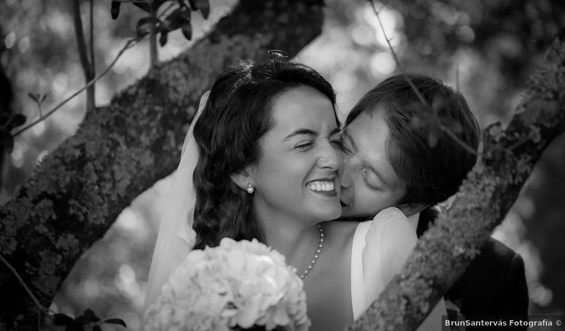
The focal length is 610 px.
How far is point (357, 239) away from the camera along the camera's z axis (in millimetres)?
3289

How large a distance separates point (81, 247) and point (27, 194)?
401 mm

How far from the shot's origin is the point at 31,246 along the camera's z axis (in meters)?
3.20

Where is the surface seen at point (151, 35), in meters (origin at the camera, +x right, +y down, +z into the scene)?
(-0.79, -0.79, 3.70)

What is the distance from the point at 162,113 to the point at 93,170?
1.67 ft

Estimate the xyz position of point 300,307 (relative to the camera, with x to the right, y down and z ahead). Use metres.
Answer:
(0.07, 0.53, 2.29)

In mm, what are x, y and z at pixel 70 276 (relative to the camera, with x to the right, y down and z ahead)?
(-3112, 1629, 8984)

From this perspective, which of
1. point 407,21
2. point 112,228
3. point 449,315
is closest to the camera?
point 449,315

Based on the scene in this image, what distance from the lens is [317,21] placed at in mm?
3982

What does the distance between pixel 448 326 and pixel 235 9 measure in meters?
2.33

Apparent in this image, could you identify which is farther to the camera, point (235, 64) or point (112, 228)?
point (112, 228)

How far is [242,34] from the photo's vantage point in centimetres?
384

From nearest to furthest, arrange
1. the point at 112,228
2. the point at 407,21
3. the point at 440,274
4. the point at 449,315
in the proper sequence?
the point at 440,274 → the point at 449,315 → the point at 407,21 → the point at 112,228

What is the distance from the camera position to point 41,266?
322cm

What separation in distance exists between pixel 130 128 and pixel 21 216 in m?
0.74

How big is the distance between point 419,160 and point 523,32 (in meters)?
4.14

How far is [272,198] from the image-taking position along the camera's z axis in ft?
10.5

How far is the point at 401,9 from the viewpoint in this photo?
768cm

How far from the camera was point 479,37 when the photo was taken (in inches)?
303

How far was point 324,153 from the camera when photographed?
3.06 meters

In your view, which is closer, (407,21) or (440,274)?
(440,274)

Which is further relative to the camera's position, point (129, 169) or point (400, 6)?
point (400, 6)

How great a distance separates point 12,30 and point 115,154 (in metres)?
3.56
